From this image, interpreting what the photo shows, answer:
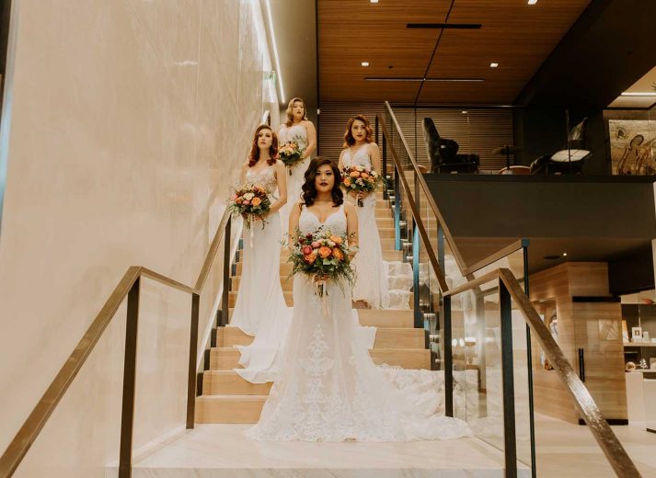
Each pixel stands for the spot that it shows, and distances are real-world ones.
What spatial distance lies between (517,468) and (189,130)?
3.41 m

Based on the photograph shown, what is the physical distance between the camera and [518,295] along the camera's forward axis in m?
3.01

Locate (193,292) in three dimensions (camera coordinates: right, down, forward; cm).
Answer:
(-95, 38, 450)

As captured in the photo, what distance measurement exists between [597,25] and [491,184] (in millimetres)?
3455

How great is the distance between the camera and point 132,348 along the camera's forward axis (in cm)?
309

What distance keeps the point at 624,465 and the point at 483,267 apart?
2.23 m

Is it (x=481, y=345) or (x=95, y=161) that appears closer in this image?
(x=95, y=161)

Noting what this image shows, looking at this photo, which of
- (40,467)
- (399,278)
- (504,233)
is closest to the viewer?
(40,467)

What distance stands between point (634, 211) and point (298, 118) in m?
5.59

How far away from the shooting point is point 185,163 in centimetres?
488

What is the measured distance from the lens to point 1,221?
2.28 metres

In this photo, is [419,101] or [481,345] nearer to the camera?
[481,345]

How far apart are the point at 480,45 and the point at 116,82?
1061 cm

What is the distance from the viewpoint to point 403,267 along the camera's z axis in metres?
7.34

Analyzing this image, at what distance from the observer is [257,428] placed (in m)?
4.26

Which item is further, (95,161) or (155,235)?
(155,235)

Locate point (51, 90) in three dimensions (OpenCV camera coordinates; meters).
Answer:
(-1.15, -0.62, 2.64)

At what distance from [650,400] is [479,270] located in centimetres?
1117

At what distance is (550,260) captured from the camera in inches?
544

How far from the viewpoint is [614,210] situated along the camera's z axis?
395 inches

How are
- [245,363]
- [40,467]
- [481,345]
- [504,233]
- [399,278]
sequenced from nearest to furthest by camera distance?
[40,467]
[481,345]
[245,363]
[399,278]
[504,233]

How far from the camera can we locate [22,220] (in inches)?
96.0

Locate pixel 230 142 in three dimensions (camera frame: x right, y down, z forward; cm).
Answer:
(-110, -108, 716)
